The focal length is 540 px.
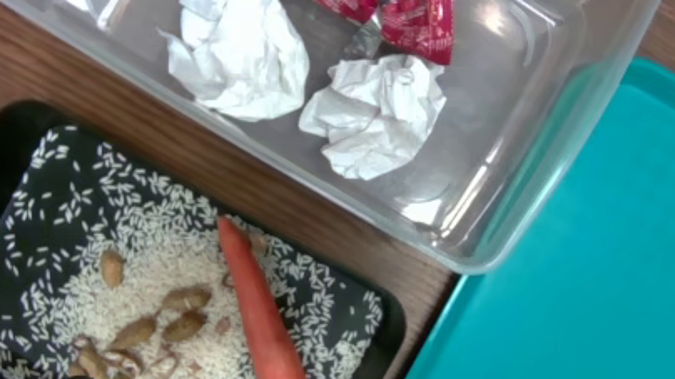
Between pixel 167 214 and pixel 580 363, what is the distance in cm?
29.1

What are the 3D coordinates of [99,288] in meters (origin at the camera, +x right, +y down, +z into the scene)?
(-0.152, 0.064, 0.353)

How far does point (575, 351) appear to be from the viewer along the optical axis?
13.90 inches

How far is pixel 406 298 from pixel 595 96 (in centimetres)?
17.4

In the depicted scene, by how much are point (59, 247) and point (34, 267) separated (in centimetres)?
2.1

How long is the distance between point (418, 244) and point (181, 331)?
0.173 meters

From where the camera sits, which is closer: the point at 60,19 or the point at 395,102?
the point at 395,102

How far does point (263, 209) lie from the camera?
1.171 ft

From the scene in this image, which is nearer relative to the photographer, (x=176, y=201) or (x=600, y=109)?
(x=600, y=109)

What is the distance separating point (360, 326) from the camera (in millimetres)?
354

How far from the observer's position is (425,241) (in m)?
0.277

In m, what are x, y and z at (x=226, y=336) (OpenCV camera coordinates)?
(-0.071, 0.095, 0.351)

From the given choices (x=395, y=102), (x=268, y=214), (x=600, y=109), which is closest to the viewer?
(x=600, y=109)

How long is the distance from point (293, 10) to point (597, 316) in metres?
0.284

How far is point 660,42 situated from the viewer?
1.169 ft

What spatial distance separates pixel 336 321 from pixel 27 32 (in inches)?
10.66

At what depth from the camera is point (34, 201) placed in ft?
1.160

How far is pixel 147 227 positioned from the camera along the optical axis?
35.3 centimetres

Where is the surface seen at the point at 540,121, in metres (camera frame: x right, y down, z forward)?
(0.132, -0.044, 0.349)

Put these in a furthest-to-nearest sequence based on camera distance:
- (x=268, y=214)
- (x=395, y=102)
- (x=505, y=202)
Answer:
(x=268, y=214) > (x=505, y=202) > (x=395, y=102)

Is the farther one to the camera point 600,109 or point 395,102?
point 395,102

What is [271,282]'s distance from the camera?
13.92 inches

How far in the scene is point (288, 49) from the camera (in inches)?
12.90
